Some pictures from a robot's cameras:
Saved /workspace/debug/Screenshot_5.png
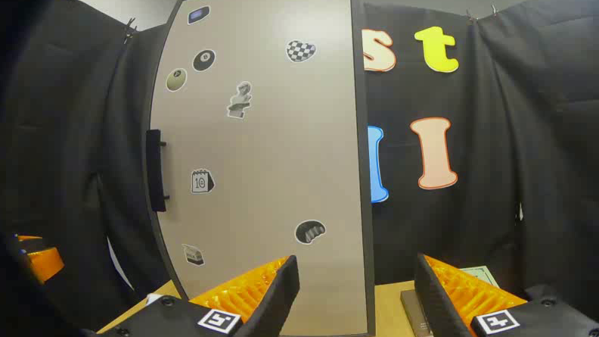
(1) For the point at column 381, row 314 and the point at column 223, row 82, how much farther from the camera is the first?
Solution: Approximately 6.6 inches.
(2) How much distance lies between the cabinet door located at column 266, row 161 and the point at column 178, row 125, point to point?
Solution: Approximately 6.9 inches.
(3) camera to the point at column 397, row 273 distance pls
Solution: Approximately 37.0 inches.
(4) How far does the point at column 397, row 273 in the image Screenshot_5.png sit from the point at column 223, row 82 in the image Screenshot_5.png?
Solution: Approximately 41.8 inches.
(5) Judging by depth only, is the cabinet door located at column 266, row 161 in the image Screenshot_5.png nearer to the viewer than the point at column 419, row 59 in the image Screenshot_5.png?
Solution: Yep.
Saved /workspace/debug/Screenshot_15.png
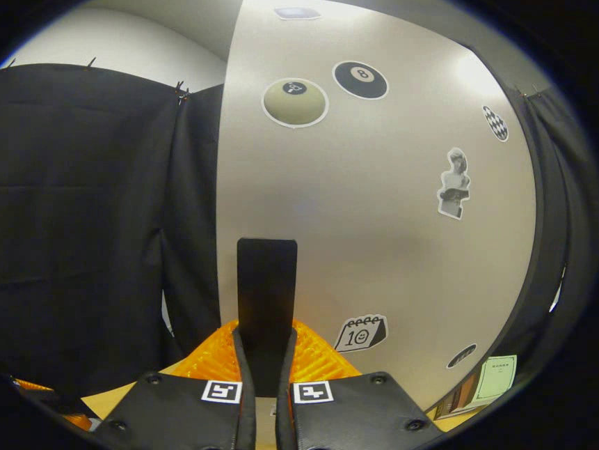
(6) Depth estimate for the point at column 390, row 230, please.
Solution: Approximately 5.7 inches.
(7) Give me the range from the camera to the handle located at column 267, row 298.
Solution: Approximately 4.2 inches.
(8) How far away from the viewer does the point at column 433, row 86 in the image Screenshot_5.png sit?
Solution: Approximately 32.7 inches.
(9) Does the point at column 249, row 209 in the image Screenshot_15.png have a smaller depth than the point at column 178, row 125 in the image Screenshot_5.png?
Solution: Yep.
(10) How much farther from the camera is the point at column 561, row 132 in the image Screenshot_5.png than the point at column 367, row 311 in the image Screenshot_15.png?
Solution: 8.7 inches.
